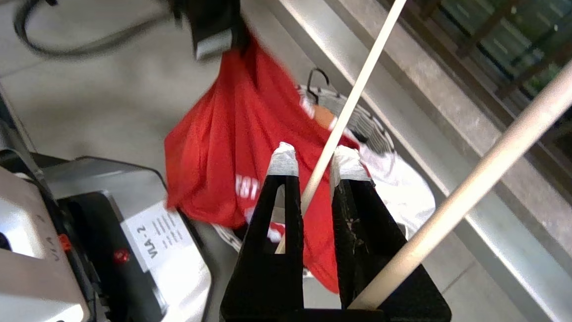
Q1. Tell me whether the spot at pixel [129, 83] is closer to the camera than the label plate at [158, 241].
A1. No.

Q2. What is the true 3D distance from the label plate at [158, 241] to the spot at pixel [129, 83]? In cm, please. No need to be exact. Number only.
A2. 58

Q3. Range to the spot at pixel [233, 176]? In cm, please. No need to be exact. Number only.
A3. 46

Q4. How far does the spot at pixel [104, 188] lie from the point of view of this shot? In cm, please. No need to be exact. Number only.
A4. 59

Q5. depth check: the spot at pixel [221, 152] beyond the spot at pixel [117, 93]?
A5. No.

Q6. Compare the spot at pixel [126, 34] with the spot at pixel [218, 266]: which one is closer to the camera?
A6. spot at pixel [218, 266]

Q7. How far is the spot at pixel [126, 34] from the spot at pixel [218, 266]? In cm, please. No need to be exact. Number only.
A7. 76

